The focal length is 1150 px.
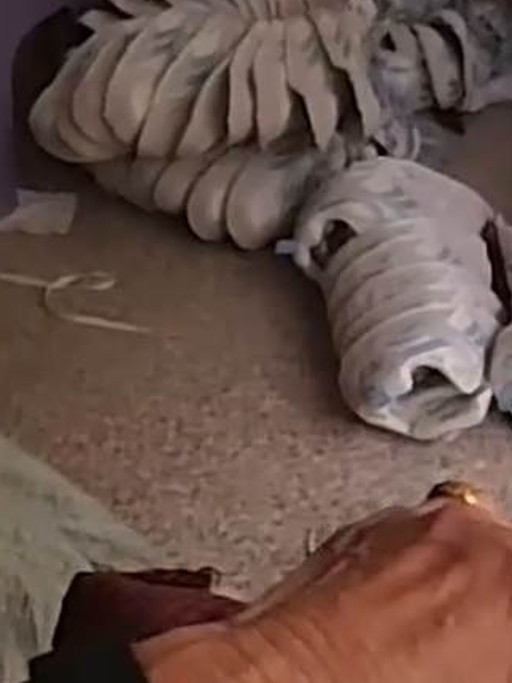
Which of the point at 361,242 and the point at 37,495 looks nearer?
the point at 37,495

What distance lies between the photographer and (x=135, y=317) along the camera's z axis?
55.26 inches

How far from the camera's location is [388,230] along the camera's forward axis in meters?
1.280

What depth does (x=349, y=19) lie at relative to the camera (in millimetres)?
1508

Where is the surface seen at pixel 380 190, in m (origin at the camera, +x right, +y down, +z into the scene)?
(0.152, -0.184, 1.388)

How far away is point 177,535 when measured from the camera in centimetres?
111.9

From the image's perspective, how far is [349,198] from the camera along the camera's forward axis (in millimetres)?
1379

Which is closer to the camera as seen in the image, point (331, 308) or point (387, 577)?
point (387, 577)

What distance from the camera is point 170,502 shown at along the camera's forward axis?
116.0 centimetres

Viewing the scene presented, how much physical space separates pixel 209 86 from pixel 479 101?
63.6 centimetres

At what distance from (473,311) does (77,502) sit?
50.3 cm

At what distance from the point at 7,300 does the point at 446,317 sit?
0.560 metres

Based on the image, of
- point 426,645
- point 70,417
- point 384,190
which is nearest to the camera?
point 426,645

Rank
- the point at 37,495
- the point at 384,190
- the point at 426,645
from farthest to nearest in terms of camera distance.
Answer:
the point at 384,190
the point at 37,495
the point at 426,645

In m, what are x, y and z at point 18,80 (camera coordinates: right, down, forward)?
(-0.333, -0.365, 1.582)

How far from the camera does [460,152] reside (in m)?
1.807

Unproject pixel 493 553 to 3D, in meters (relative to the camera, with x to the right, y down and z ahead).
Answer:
(0.061, 0.054, 0.301)

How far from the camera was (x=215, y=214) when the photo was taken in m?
1.492

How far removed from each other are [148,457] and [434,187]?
50.4 cm

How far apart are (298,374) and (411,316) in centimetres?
18.0

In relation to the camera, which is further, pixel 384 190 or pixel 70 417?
pixel 384 190

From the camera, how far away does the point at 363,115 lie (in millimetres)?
1450

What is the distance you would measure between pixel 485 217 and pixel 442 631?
3.977 feet
